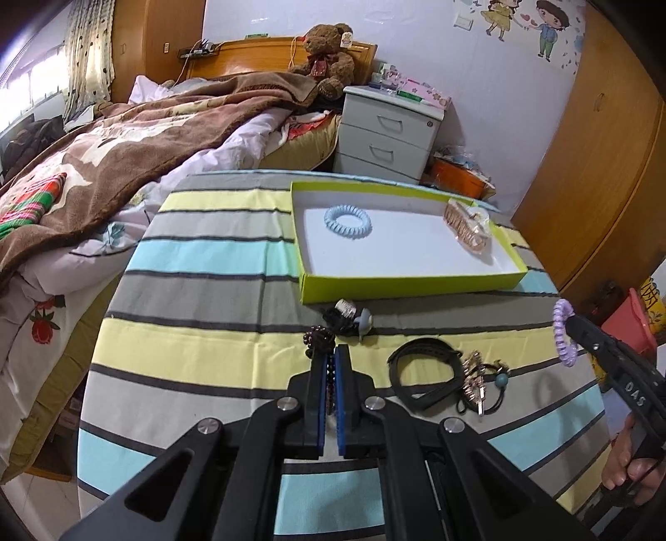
<question>Find the depth of the surface at [518, 240]. Measure in inches. No need to be exact.</question>
<answer>14</answer>
<question>Depth comparison between the surface at [518, 167] and the surface at [411, 370]: which is farther?</question>
<answer>surface at [518, 167]</answer>
<question>How far is it from the surface at [297, 178] over to the surface at [518, 167] (inches)? No need to be exact.</question>
<answer>55</answer>
<question>Work out how far the surface at [512, 385] is from the camera's viewpoint. Measure in inches. No need to be exact.</question>
<answer>7</answer>
<question>Where along the depth axis is the surface at [297, 178], counting from the camera (inches)? No need to be exact.</question>
<answer>14</answer>
<question>Range to the surface at [344, 157] (inches)? No need to be exact.</question>
<answer>40</answer>
